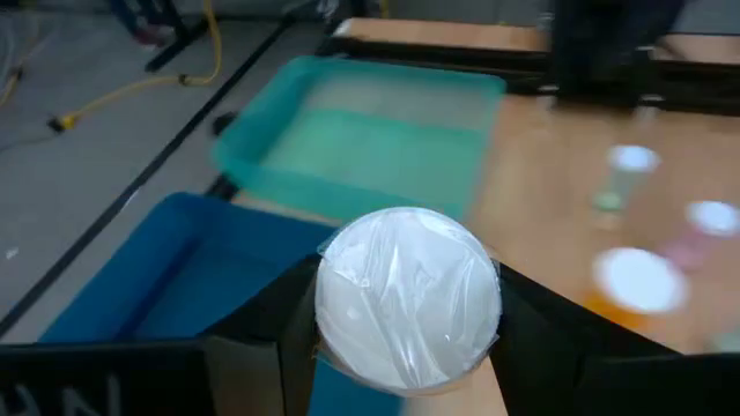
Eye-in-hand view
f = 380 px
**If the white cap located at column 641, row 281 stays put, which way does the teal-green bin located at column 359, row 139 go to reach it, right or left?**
right

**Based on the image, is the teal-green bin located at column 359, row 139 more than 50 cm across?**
no

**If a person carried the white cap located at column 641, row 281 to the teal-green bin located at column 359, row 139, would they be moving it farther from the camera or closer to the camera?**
farther

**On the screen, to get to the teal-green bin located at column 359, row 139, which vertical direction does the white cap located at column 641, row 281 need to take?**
up

